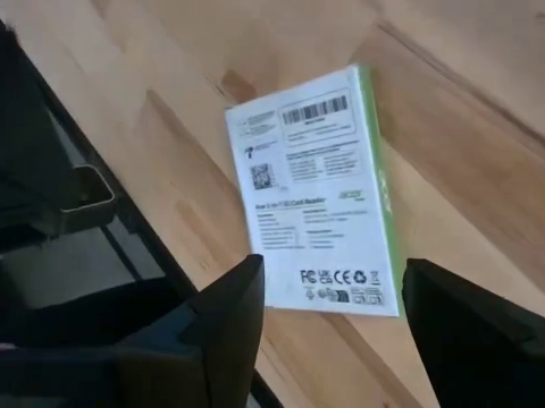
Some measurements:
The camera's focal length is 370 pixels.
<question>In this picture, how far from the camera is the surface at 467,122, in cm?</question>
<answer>Approximately 14.1 cm.</answer>
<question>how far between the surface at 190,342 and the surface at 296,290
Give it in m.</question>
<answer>It's about 0.142 m.</answer>
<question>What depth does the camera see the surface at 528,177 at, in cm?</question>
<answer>Approximately 13.1 cm.</answer>
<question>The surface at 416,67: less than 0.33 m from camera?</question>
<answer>Yes.</answer>
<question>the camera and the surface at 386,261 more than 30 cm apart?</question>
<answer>No.</answer>
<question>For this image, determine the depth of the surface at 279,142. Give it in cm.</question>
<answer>Maybe 18.5 cm.</answer>
